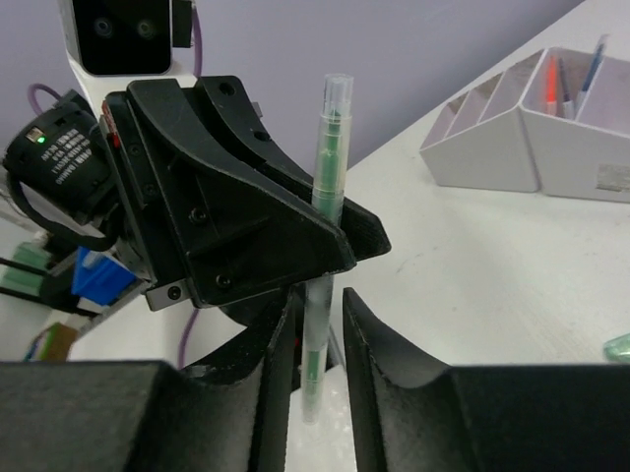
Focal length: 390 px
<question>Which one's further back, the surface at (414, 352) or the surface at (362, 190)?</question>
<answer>The surface at (362, 190).</answer>
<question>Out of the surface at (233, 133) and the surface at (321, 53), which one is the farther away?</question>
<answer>The surface at (321, 53).</answer>
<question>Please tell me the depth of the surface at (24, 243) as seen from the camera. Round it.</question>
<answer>Around 240 cm.</answer>
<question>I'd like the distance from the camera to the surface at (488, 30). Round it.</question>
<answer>Around 66 cm.</answer>
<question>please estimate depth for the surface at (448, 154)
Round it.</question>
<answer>Around 49 cm.</answer>
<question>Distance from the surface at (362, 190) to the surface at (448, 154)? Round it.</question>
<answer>Around 19 cm.</answer>
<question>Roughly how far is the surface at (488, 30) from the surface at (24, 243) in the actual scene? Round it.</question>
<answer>Around 280 cm.</answer>
